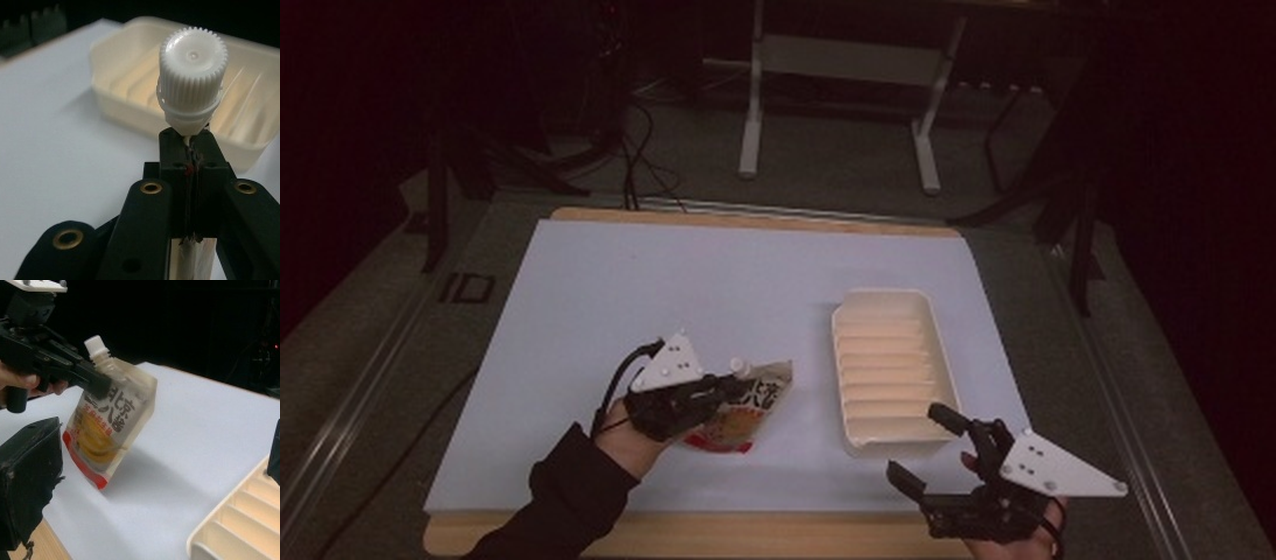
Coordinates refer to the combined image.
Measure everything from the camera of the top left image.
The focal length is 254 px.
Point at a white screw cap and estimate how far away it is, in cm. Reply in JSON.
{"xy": [192, 69], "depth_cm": 7.9}
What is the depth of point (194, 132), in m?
0.100
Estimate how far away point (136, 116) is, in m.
0.305
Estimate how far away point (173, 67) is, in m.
0.080
